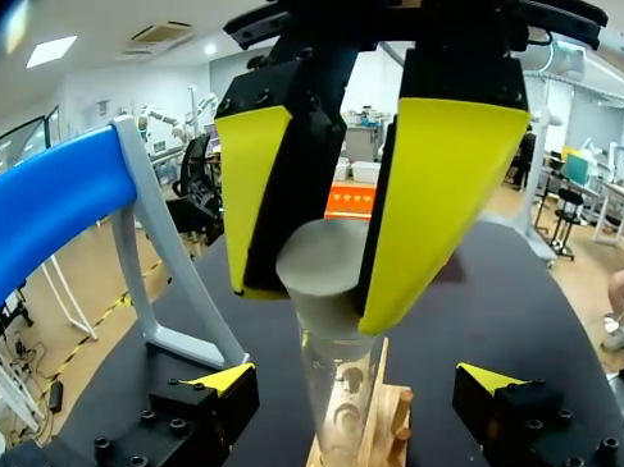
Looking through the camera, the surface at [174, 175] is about 4.6m away.
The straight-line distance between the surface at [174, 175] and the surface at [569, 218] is 5.8m.
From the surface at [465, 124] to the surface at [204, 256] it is 0.5m.
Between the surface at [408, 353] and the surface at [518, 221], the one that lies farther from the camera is the surface at [518, 221].
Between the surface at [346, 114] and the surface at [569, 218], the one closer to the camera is the surface at [569, 218].
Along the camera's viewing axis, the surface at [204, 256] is 0.5m out.
